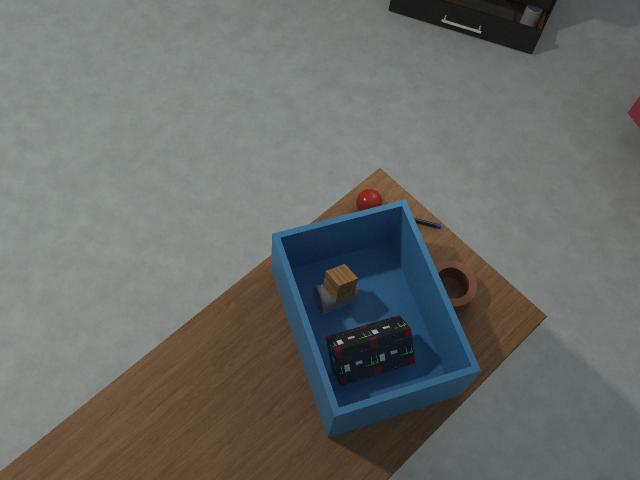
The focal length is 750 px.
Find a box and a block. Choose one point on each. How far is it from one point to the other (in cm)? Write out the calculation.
Box: pixel (370, 350), depth ≈ 153.5 cm
Block: pixel (340, 282), depth ≈ 157.1 cm
Difference in the image plane ≈ 15.0 cm
Depth difference = 157.1 - 153.5 = 3.6 cm
Distance = √(difference in the image plane² + depth difference²) = √(15.0² + 3.6²) = 15.4 cm
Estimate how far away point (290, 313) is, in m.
1.592
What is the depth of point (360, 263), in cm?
172.4
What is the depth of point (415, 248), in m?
1.595
